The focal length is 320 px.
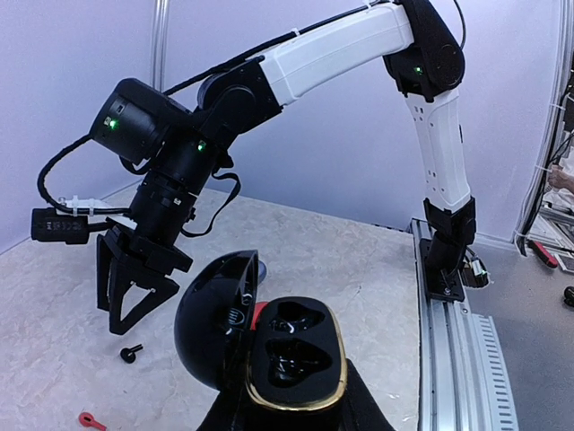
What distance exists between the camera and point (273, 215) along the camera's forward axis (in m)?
0.688

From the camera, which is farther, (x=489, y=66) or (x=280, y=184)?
(x=280, y=184)

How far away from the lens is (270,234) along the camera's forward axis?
0.610 m

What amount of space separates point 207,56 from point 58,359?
74.4cm

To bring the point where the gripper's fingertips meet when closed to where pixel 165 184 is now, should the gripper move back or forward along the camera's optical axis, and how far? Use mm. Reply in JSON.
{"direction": "forward", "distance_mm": 178}

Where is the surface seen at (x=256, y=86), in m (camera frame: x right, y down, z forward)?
(-0.029, -0.116, 0.268)

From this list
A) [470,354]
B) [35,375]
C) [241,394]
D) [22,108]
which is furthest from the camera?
[22,108]

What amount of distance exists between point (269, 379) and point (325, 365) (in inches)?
0.57

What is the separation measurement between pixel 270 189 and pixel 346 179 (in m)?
0.203

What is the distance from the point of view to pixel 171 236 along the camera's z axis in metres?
0.283

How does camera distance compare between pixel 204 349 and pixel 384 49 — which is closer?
pixel 204 349

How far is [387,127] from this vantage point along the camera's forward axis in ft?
2.231

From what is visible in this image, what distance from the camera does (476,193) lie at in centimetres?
66.7

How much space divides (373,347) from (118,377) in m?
0.304

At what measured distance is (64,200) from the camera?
22.3 cm

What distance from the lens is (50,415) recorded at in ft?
0.694

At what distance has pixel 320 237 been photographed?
621 mm

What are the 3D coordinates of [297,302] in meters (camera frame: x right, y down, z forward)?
(0.003, 0.026, 0.092)

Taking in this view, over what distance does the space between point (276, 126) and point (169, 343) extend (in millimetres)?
571

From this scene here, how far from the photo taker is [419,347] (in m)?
0.372

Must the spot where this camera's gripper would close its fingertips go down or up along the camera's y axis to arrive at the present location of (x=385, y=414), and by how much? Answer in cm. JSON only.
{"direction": "down", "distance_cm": 15.7}

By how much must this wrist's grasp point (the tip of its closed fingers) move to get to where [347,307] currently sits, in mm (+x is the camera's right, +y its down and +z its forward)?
(84, 79, 341)

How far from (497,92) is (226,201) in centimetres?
65.6

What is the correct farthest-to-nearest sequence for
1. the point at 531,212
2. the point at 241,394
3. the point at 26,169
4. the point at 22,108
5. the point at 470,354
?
1. the point at 531,212
2. the point at 26,169
3. the point at 22,108
4. the point at 470,354
5. the point at 241,394

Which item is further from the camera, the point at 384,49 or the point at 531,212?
the point at 531,212

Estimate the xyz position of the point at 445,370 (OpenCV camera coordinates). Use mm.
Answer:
(195, 191, 328)

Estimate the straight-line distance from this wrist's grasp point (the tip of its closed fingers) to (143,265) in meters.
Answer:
0.206
